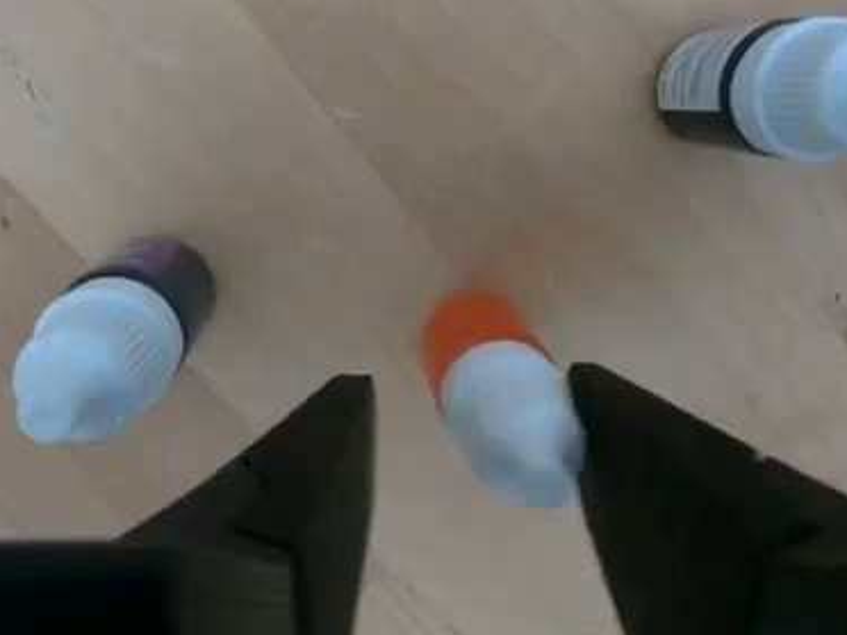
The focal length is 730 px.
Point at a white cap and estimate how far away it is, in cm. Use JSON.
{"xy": [96, 363], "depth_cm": 9.1}
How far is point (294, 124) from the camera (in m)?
0.123
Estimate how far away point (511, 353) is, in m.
0.098
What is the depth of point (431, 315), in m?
0.133
